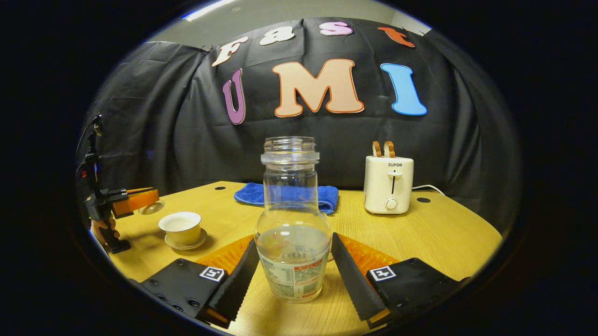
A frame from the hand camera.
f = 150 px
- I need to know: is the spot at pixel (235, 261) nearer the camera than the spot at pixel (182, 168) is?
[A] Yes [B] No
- A
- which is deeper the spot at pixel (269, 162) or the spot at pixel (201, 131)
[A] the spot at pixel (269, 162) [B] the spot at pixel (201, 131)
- B
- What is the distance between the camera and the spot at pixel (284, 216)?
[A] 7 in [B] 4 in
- B
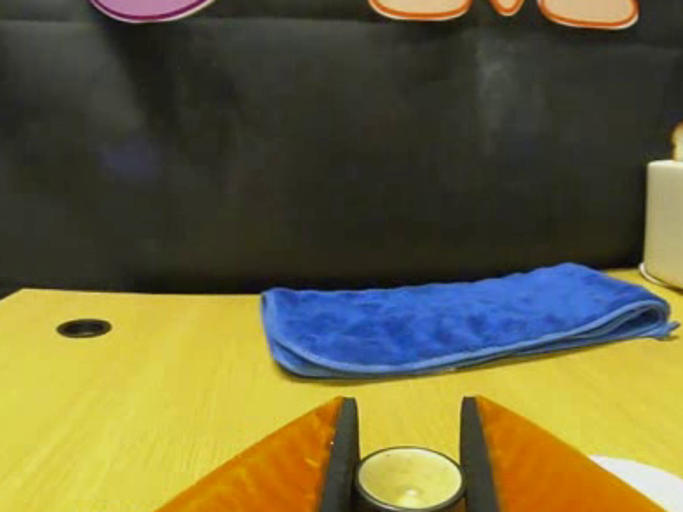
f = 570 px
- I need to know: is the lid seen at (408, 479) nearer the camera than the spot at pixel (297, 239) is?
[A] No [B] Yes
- B
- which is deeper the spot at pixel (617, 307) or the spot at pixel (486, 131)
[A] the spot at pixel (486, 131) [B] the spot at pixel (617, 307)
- A
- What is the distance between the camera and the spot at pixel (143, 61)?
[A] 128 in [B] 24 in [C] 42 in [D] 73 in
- B
